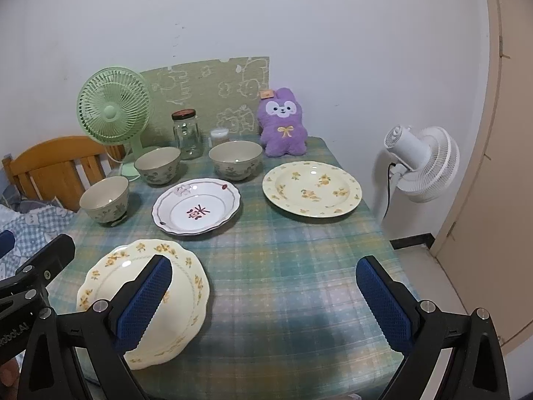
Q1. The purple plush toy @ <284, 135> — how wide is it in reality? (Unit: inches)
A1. My estimate is 4.7 in.

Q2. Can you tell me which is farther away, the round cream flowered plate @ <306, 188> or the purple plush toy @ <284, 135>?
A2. Looks like the purple plush toy.

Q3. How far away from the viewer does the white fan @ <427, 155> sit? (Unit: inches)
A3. It's roughly 24.4 in from the lens.

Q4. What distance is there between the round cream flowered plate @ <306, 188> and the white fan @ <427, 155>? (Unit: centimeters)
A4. approx 48.7 cm

